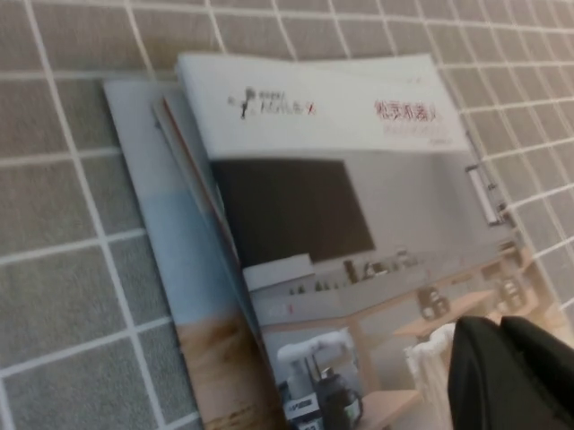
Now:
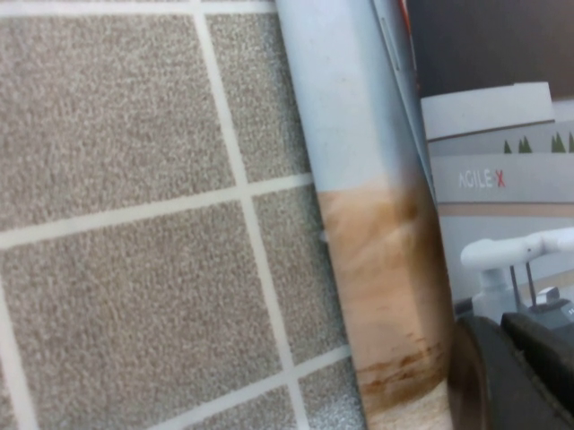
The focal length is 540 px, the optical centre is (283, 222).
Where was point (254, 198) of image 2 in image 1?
[138, 334]
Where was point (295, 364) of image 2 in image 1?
[166, 423]
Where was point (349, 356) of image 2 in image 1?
[199, 417]
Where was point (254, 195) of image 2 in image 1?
[138, 332]
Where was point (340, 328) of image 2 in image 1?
[193, 401]
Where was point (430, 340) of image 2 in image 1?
[249, 402]
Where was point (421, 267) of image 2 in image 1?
[241, 360]
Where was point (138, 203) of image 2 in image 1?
[73, 345]
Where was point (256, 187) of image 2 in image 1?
[139, 328]
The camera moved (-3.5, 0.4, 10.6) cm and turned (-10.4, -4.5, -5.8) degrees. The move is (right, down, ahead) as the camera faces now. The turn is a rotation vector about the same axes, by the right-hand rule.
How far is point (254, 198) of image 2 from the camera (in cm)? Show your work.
In image 1: (138, 334)
Lens distortion: small
With the camera's turn undone = (138, 334) rotated by (10.4, 4.5, 5.8) degrees = (180, 221)
Shift in x = 180 − 254 = -74 px
Pixels from centre = 180 − 283 = -103 px
Depth = (focal length × move right − pixels from centre × move ahead) / shift = (540 × (-3.5) − (-103) × 10.6) / (-74) = (-1890 − (-1091.8)) / (-74) = -798.2 / (-74) = 10.8 cm
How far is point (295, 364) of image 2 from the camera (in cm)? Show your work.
In image 1: (166, 423)
Lens distortion: small
With the camera's turn undone = (166, 423) rotated by (10.4, 4.5, 5.8) degrees = (200, 306)
Shift in x = 200 − 295 = -95 px
Pixels from centre = 200 − 283 = -83 px
Depth = (focal length × move right − pixels from centre × move ahead) / shift = (540 × (-3.5) − (-83) × 10.6) / (-95) = (-1890 − (-879.8)) / (-95) = -1010.2 / (-95) = 10.6 cm
